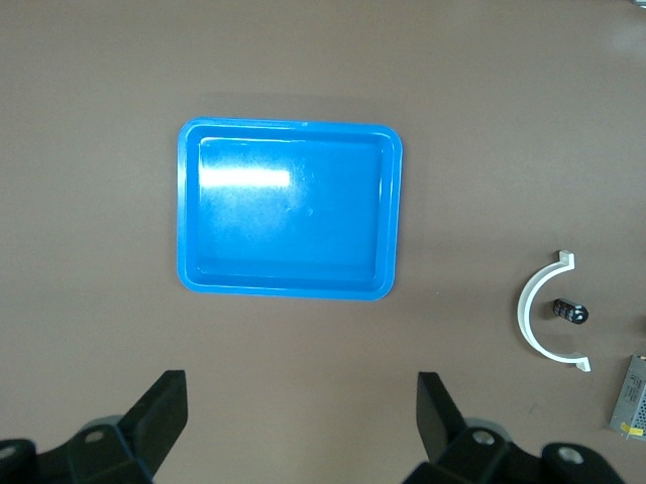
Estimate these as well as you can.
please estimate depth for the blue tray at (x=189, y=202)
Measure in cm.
60.0 cm

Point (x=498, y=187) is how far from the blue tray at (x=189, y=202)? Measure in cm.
48.1 cm

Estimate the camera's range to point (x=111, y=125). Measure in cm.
60.0 cm

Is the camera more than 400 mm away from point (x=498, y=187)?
Yes

